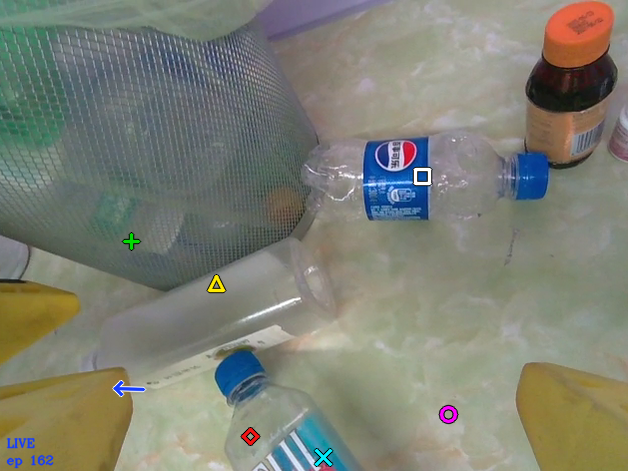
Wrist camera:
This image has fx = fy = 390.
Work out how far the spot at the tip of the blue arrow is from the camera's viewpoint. I'd estimate 8.9cm.
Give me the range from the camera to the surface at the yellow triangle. Close to 26.8cm.
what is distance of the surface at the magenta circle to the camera Looks like 22.7cm.
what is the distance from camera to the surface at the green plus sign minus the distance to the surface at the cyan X About 3.4cm further away.
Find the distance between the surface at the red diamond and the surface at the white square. 18.3cm or so.
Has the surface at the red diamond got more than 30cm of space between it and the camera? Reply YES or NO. NO
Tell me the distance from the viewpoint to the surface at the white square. Its depth is about 24.2cm.
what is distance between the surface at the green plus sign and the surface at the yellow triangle Roughly 6.2cm in a straight line.
